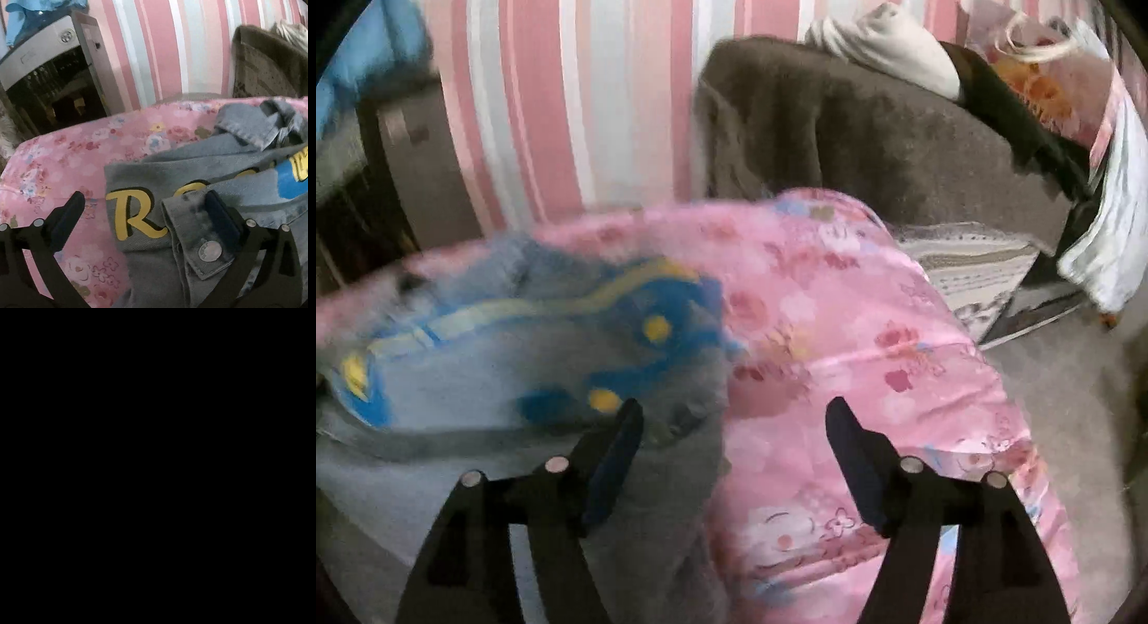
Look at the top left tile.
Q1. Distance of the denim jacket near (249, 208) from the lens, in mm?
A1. The camera is 98 mm from the denim jacket near (249, 208).

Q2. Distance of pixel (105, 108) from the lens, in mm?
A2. The camera is 453 mm from pixel (105, 108).

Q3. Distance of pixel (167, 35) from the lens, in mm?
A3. The camera is 506 mm from pixel (167, 35).

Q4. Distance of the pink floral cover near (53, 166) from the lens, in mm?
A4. The camera is 215 mm from the pink floral cover near (53, 166).

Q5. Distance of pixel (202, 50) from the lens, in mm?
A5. The camera is 563 mm from pixel (202, 50).

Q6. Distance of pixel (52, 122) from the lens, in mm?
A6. The camera is 472 mm from pixel (52, 122).

